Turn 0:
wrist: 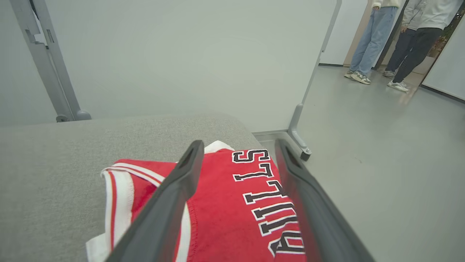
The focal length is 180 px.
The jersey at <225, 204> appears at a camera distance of 19 centimeters.
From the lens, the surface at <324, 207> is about 7 centimeters away.
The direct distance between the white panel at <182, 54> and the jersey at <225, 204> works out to 59 centimeters.
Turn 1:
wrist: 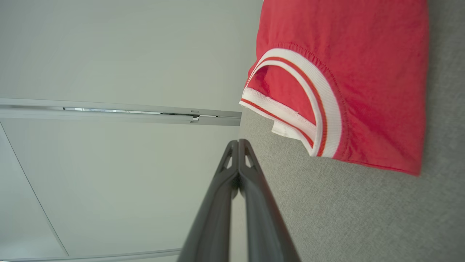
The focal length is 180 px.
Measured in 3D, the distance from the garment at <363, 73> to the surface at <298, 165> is 14 centimeters.
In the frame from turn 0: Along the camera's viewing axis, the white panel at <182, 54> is 64 centimeters out.
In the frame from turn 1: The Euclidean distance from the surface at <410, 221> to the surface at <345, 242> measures 7 centimeters.
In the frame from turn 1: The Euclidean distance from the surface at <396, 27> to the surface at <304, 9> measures 6 centimeters.
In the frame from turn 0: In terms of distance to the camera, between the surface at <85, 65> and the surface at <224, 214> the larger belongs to the surface at <85, 65>.
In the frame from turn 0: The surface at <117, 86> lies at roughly 63 centimeters from the camera.
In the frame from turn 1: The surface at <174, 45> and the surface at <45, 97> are 54 centimeters apart.
